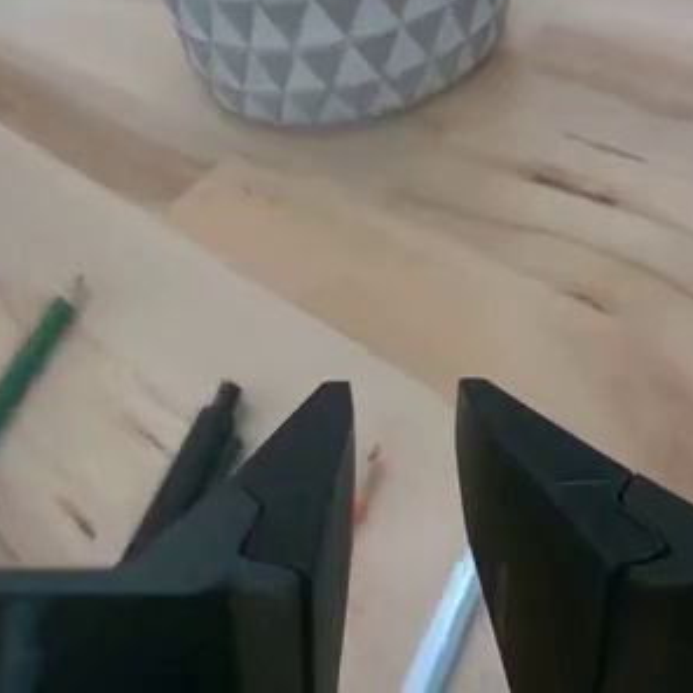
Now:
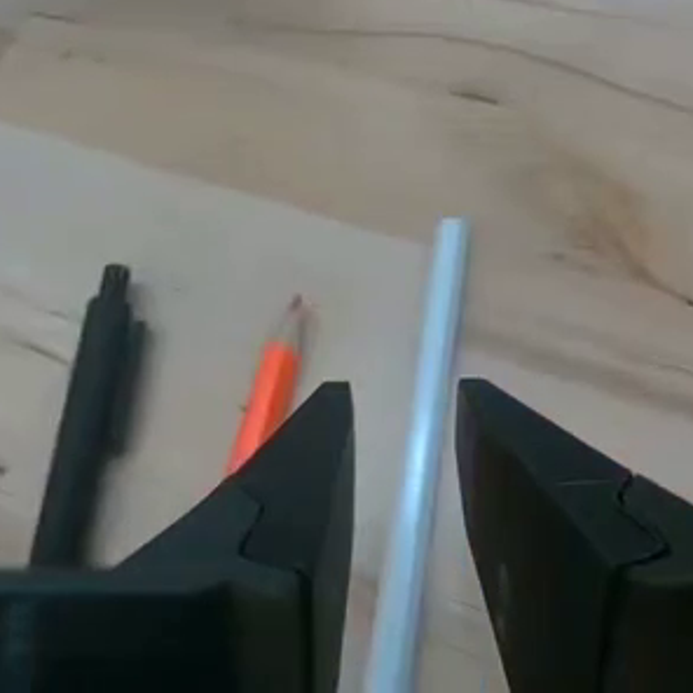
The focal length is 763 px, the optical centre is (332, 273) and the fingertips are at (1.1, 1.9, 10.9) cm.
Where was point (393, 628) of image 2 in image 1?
out of view
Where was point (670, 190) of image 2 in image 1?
out of view
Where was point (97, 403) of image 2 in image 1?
[184, 496]
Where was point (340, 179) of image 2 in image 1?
[445, 349]
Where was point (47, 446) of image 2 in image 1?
[135, 521]
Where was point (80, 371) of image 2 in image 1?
[178, 465]
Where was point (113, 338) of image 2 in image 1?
[212, 445]
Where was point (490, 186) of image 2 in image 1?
[581, 387]
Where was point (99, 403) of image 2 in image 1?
[186, 497]
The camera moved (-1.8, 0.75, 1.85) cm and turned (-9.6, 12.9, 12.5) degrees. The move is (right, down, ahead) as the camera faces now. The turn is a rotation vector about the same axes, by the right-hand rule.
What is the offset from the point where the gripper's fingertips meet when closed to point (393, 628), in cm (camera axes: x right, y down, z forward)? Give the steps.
Same point in image 1: out of view, so can't triangulate
Depth ~ 13.6 cm
Right of the camera = (x - centre x) * depth / focal length = (393 - 332) * 13.6 / 763 = 1.1 cm
Down from the camera = (y - centre y) * depth / focal length = (628 - 273) * 13.6 / 763 = 6.3 cm
Offset = (right, down, depth) - fingertips = (1.1, 6.3, 13.6) - (1.1, 1.9, 10.9) = (0.0, 4.4, 2.7) cm
Would closing now pinch that exact spot? no
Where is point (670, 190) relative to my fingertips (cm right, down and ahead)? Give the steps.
Same point in image 1: out of view, so can't triangulate
Depth ~ 17.1 cm
Right of the camera = (x - centre x) * depth / focal length = (670 - 332) * 17.1 / 763 = 7.6 cm
Down from the camera = (y - centre y) * depth / focal length = (190 - 273) * 17.1 / 763 = -1.9 cm
Offset = (right, down, depth) - fingertips = (7.6, -1.9, 17.1) - (1.1, 1.9, 10.9) = (6.5, -3.8, 6.2) cm
Would closing now pinch that exact spot? no
